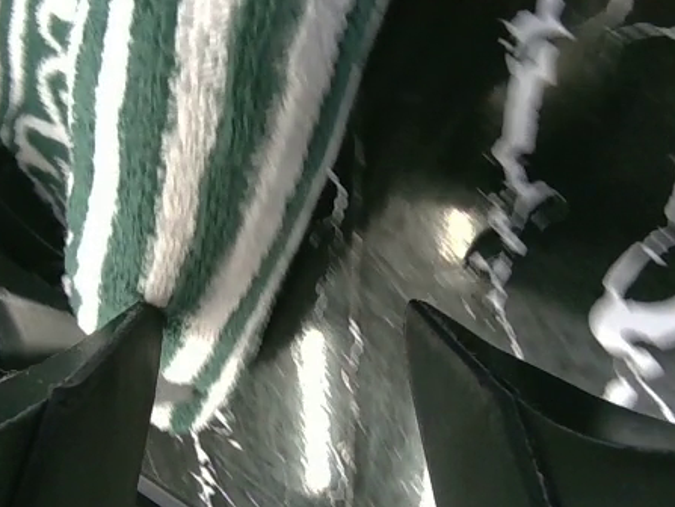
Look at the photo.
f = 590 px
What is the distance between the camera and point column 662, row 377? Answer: 14.6 centimetres.
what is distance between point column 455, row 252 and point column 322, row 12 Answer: 7.3 centimetres.
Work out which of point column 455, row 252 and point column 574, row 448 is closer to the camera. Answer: Point column 574, row 448.
